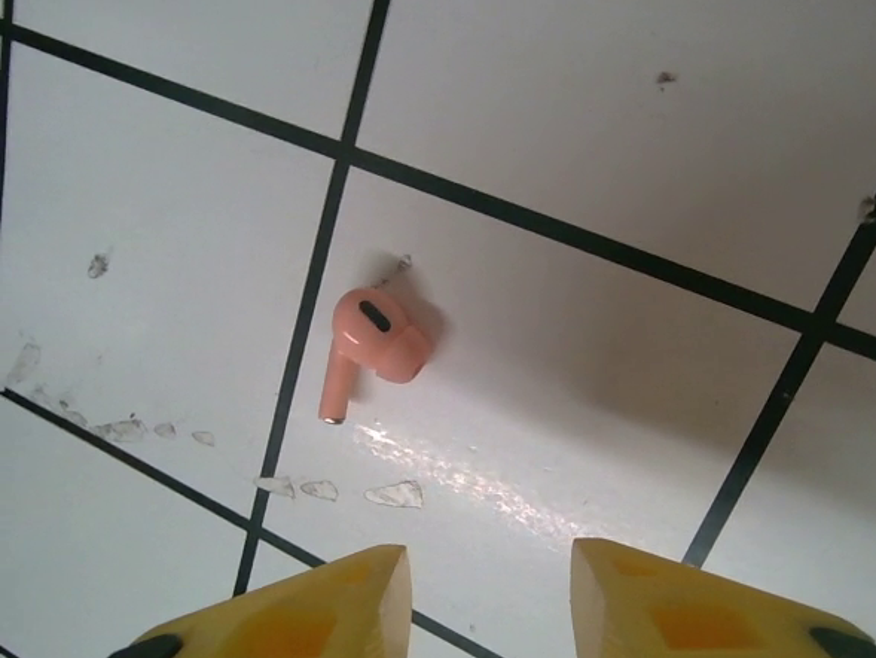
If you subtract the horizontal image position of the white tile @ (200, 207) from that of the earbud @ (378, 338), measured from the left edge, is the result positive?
yes
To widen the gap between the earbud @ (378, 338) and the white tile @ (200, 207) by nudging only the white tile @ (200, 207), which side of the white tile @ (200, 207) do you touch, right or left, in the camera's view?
right
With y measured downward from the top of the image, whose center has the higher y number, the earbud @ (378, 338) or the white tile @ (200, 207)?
the earbud
